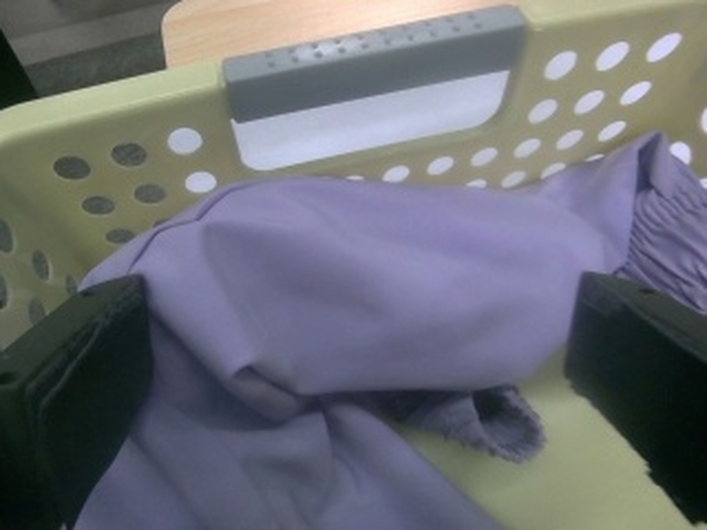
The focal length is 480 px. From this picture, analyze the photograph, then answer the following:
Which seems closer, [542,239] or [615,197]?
[542,239]

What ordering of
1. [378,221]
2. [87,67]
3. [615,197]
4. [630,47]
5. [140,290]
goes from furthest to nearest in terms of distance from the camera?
[87,67] > [615,197] > [630,47] > [378,221] > [140,290]

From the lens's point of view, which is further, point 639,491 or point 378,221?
point 639,491

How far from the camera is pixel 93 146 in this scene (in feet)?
0.375

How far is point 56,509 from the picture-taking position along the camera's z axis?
5.9 centimetres

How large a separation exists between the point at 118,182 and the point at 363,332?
0.256ft

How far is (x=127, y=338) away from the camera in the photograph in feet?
0.254

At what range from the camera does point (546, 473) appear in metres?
0.150

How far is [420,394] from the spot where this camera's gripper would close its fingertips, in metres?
0.036

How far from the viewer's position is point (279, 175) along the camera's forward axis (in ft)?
0.471

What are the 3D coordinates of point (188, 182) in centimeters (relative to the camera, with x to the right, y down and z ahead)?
(-4.7, -2.4, 13.4)

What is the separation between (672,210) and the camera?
150 millimetres

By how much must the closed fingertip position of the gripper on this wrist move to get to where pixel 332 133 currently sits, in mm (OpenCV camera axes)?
(-5, -46, 25)

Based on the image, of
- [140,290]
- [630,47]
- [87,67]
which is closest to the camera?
[140,290]

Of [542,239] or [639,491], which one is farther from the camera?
[639,491]

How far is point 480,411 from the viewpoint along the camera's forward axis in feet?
0.411

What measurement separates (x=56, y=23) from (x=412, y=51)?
145.8 cm

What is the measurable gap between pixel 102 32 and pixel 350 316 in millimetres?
1392

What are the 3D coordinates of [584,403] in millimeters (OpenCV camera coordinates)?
(73, 44, 160)

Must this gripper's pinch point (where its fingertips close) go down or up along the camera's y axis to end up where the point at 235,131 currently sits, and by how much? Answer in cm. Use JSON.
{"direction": "up", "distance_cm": 4.3}

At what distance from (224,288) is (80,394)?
0.101ft

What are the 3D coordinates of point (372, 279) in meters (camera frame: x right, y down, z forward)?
(0.004, 0.003, 0.106)

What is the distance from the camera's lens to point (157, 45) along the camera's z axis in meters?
1.158

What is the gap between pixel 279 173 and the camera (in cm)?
14.3

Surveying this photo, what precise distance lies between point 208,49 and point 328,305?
0.733 ft

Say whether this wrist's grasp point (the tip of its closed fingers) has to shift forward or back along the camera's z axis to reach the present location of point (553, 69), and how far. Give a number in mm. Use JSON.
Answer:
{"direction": "forward", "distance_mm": 23}

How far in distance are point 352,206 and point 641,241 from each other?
0.099 m
